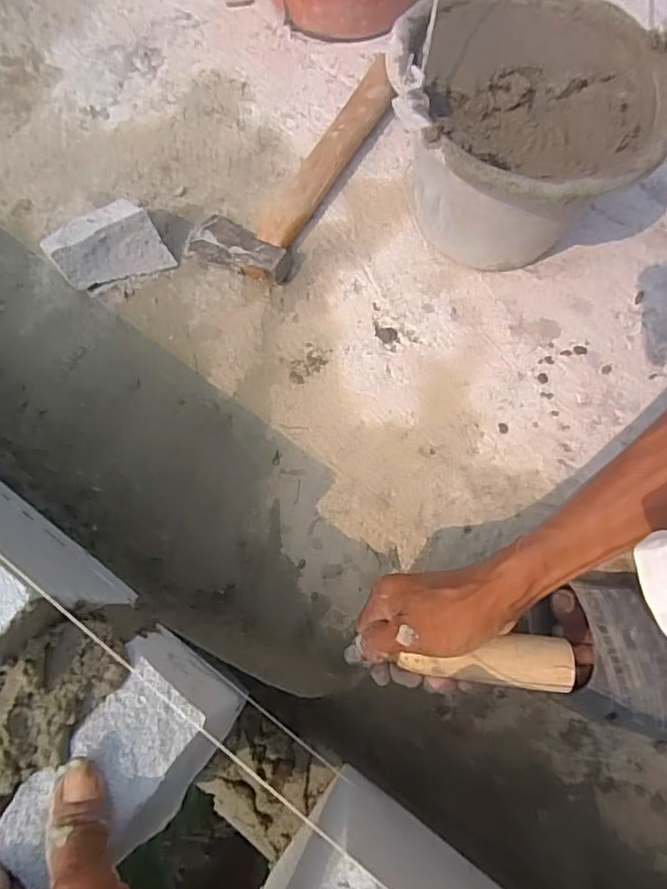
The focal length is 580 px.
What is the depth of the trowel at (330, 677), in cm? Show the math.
Endpoints: (172, 630), (576, 662)
True size ≈ 29.8 cm
Size in pixels = √((576 − 172)² + (662 − 630)²) = 405 px
Depth = focal length × true size ÷ size in pixels = 580 × 29.8 ÷ 405 = 42.7 cm
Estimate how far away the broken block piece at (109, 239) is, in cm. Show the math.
Endpoints: (58, 272), (157, 229)
True size ≈ 11.1 cm
Size in pixels = √((157 − 58)² + (272 − 229)²) = 108 px
Depth = focal length × true size ÷ size in pixels = 580 × 11.1 ÷ 108 = 59.6 cm
